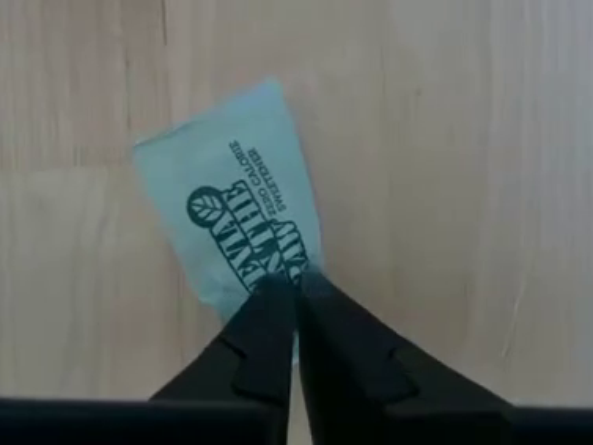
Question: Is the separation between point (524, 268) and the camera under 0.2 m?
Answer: yep

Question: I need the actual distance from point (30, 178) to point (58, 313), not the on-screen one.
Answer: roughly 0.029 m

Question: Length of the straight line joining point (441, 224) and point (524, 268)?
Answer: roughly 0.018 m

